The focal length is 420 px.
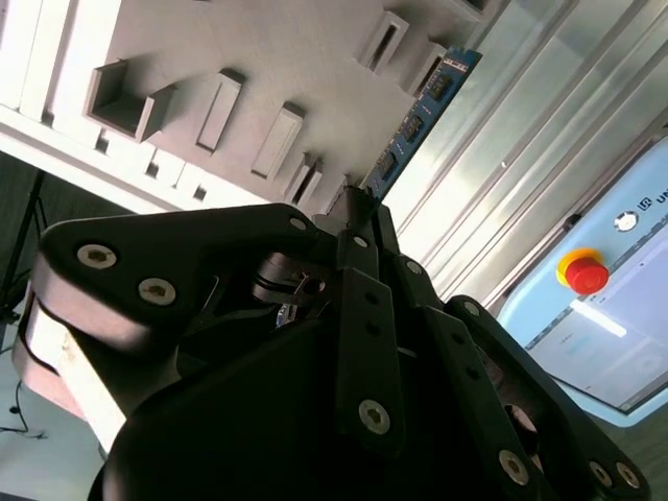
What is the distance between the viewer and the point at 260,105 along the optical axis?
0.29 m

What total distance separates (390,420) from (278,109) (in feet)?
0.86

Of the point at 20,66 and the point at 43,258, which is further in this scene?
the point at 20,66

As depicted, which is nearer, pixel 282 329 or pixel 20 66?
pixel 282 329

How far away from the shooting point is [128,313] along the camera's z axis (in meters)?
0.07

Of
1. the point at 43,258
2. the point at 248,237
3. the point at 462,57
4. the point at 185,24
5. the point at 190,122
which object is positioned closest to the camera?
the point at 43,258

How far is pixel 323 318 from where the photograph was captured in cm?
9.4

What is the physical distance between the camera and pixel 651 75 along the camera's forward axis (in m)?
0.29

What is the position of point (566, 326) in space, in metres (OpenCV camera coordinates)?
(0.213, 0.072, 0.373)

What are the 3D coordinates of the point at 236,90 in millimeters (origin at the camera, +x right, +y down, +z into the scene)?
(-65, -106, 277)

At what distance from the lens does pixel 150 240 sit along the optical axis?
0.275 ft

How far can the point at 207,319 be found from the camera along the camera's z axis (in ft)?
0.33

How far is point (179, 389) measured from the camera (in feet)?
0.21

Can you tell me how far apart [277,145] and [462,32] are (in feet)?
0.48

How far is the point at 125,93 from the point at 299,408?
0.29 m

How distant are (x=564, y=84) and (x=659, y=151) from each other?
0.08 meters

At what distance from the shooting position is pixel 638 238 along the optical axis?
32.5 centimetres

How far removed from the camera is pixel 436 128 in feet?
1.02

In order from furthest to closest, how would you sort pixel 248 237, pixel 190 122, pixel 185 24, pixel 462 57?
1. pixel 190 122
2. pixel 185 24
3. pixel 462 57
4. pixel 248 237

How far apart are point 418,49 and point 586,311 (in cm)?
27.0

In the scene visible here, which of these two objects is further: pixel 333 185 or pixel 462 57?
pixel 333 185

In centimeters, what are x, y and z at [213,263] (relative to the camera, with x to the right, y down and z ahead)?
(-2.7, 0.4, 9.3)

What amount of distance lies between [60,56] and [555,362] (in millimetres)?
484
